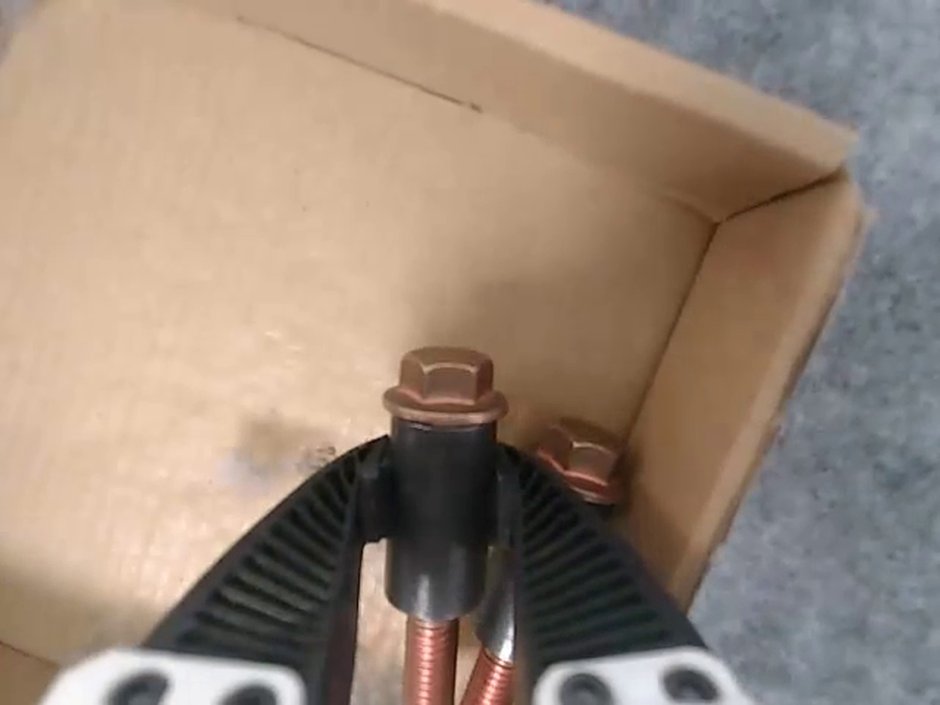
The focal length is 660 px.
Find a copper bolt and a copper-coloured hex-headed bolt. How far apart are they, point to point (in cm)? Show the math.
Copper bolt: at (429, 639), depth: about 11.9 cm
Copper-coloured hex-headed bolt: at (579, 448), depth: about 12.4 cm
Gap in the image plane: about 4.3 cm
Depth gap = 12.4 - 11.9 = 0.5 cm
Distance = sqrt(gap in the image plane^2 + depth gap^2) = sqrt(4.3^2 + 0.5^2) = 4.3 cm
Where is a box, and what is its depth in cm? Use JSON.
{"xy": [269, 197], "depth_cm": 13.8}
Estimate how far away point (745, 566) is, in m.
0.137
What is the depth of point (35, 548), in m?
0.147
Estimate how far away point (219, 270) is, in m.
0.140
